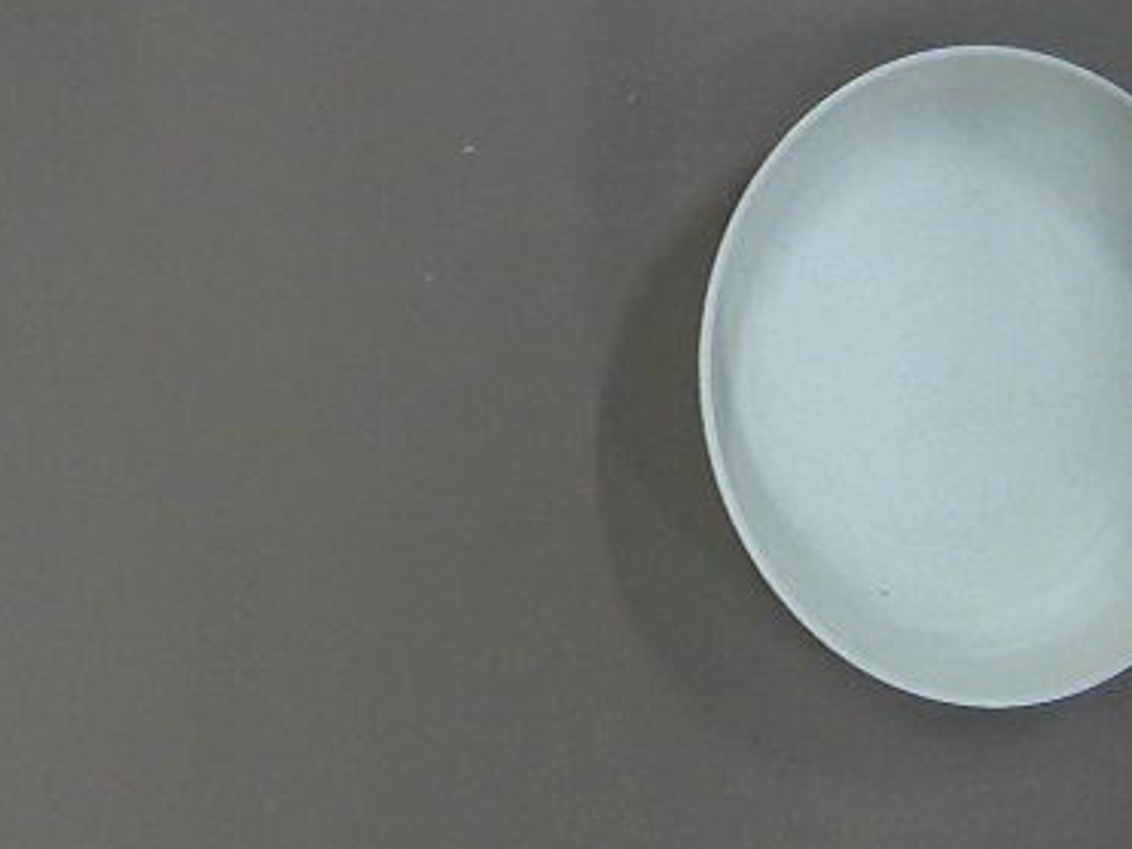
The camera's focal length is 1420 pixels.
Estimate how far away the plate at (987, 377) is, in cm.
43.7
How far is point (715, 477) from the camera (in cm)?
40.8
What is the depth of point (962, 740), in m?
0.447
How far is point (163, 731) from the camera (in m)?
0.382
